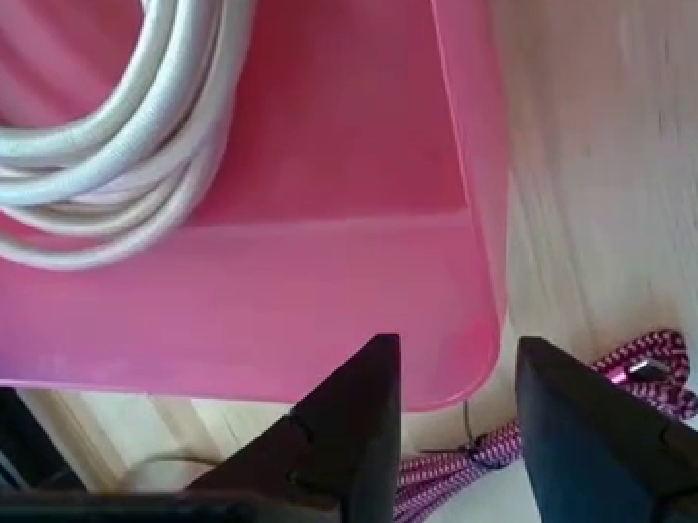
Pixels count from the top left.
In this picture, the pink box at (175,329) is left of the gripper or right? left
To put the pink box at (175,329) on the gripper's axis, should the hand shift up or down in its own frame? down
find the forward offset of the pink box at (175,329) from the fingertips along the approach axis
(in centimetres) 6.1
